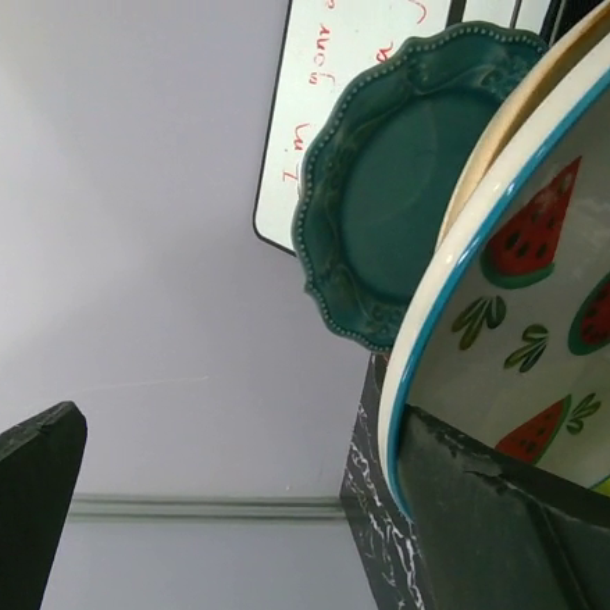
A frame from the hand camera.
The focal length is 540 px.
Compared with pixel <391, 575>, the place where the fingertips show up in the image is higher.
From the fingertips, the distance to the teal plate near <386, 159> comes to 0.23 m.
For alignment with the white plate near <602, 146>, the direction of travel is right.
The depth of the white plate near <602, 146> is 0.14 m.
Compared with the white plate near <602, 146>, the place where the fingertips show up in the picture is lower.
